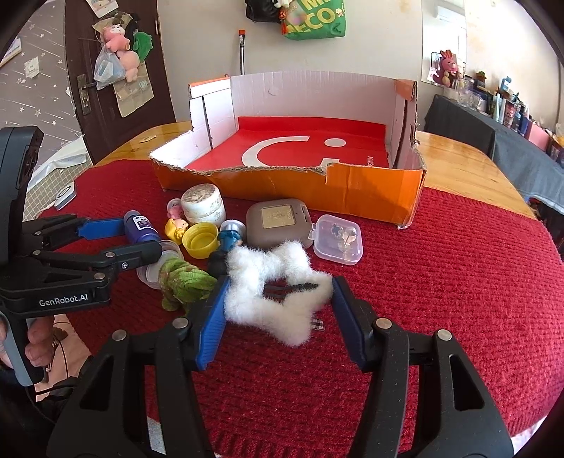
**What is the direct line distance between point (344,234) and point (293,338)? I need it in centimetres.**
8.1cm

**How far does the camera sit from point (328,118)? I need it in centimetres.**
31.4cm

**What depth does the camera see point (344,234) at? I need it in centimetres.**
14.8cm

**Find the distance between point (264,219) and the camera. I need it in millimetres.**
159mm

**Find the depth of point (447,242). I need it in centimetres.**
14.8cm

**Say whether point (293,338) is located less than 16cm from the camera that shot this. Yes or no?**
yes

